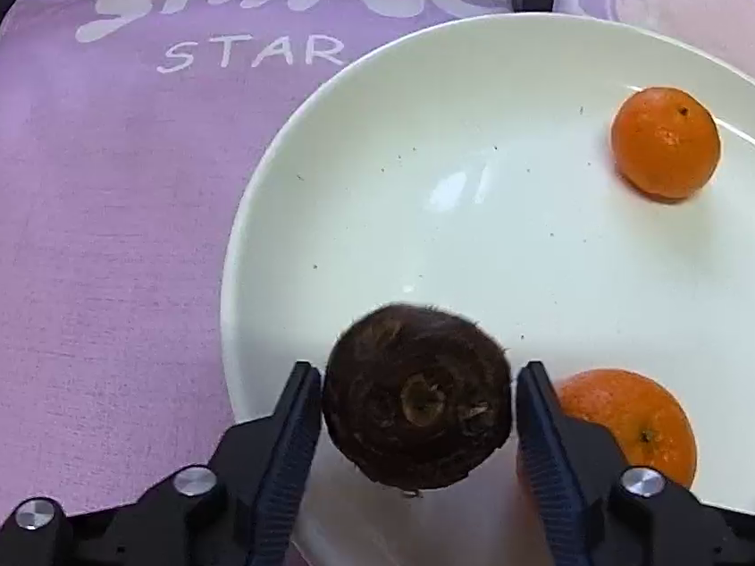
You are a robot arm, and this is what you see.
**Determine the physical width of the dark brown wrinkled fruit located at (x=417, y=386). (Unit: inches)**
roughly 1.5 inches

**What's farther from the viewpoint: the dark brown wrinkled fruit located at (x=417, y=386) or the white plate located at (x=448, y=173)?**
the white plate

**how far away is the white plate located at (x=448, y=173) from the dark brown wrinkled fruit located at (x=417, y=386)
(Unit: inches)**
roughly 4.3 inches

